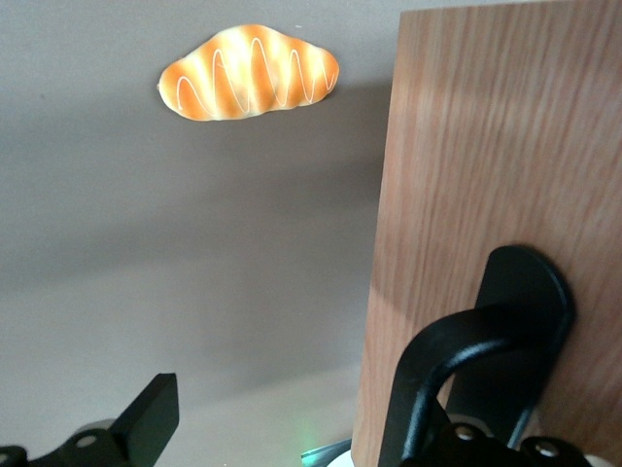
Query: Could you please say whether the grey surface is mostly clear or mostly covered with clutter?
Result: The grey surface is mostly clear.
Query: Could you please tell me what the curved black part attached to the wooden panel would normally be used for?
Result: Most likely as a handle
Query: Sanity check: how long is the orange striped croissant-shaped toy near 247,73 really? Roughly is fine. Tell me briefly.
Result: About 13 cm, I think.
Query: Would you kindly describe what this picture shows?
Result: An orange, bread-shaped object with white zigzag lines lies on a plain grey surface, beside a wood-grain panel with a curved black fitting, with other black parts along the bottom edge.
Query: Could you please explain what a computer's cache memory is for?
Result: Cache memory keeps frequently used data close to the processor so that it can be reached quickly.
